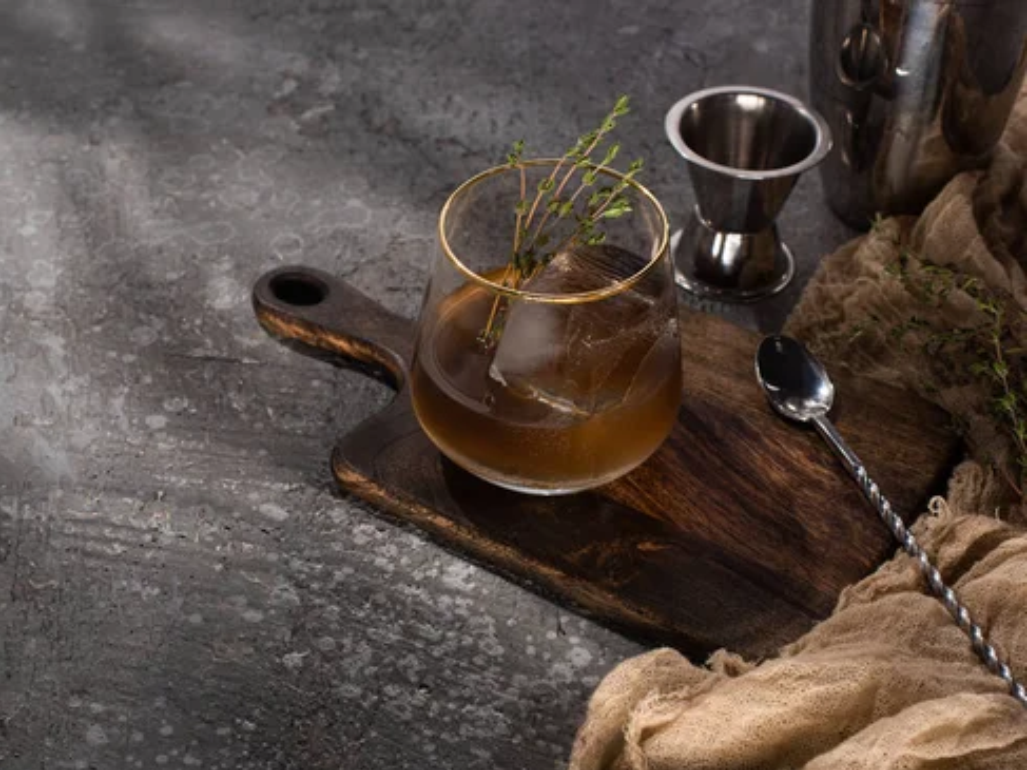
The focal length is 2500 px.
**Need the farther of the metal jigger and the transparent glass from the camera.**
the metal jigger

**Let me know whether the spoon bowl exceeds 50 millimeters in width.**
nope

**From this photo, how wide is the transparent glass?**
80 millimeters

**Tell me how wide the green thyme sprig located at (564,205) is.**
41 millimeters

**Does a 30 millimeters opening suffice to grasp the ice cube located at (572,340) across its width?**
nope

**The green thyme sprig located at (564,205) length?**
91 millimeters

**What's the distance from my viewpoint to the green thyme sprig located at (564,205)?**
797 millimeters

**How far is the ice cube located at (572,340) located from the transparent glass located at (549,342)?**
7 millimeters

